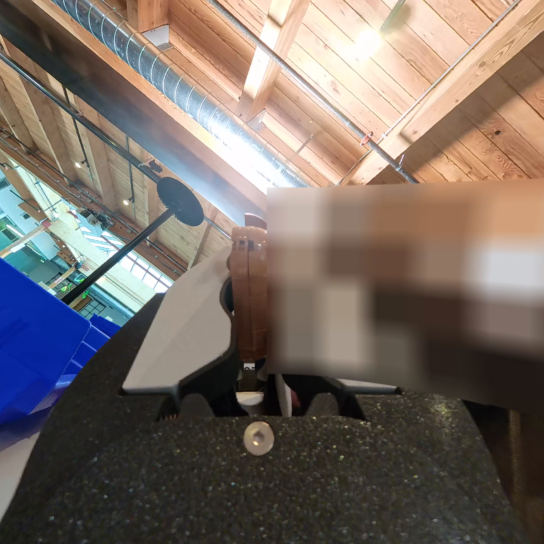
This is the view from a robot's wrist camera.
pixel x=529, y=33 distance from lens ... 1.29 metres
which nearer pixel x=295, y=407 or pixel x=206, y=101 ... Pixel x=295, y=407
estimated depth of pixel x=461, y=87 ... 1.54 metres
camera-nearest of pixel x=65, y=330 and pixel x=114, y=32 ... Pixel x=65, y=330
